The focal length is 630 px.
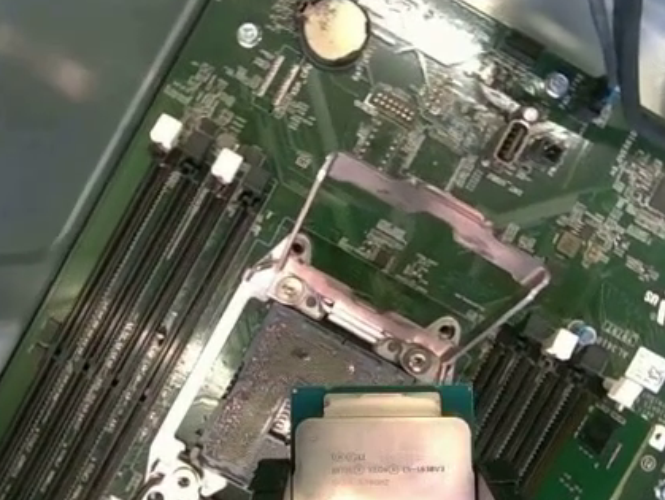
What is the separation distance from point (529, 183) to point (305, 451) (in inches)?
4.41

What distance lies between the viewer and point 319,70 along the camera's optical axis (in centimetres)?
20.2

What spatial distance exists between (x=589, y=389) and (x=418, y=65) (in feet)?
0.384

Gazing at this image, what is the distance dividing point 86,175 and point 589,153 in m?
0.159

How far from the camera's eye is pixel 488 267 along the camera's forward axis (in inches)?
8.04

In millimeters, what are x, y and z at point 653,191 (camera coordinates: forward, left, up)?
(204, -106, 19)

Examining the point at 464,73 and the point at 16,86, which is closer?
the point at 16,86

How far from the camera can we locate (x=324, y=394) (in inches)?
6.20

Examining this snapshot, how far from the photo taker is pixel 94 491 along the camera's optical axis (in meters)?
0.206

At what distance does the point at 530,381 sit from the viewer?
7.93 inches

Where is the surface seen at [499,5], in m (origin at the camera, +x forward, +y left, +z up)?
(0.214, -0.058, 0.085)

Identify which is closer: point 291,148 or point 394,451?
point 394,451

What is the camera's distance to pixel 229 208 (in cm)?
20.2

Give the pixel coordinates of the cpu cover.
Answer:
[437, 215]

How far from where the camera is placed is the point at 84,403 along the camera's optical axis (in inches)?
8.04

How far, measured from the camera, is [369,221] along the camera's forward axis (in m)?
0.204

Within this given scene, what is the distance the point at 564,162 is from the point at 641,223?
33 millimetres
